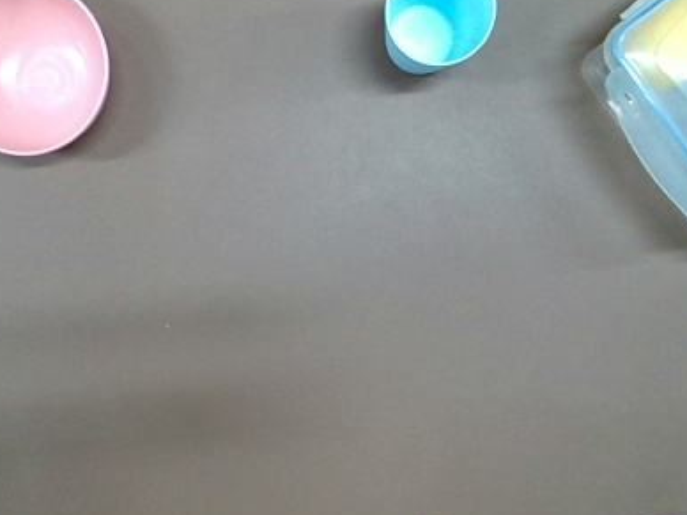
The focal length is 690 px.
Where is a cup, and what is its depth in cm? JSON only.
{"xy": [439, 15], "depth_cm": 54.2}
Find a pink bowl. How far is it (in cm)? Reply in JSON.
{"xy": [22, 53], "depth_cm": 56.1}
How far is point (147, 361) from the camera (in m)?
0.60
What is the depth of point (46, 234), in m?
0.59
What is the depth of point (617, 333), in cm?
57.0
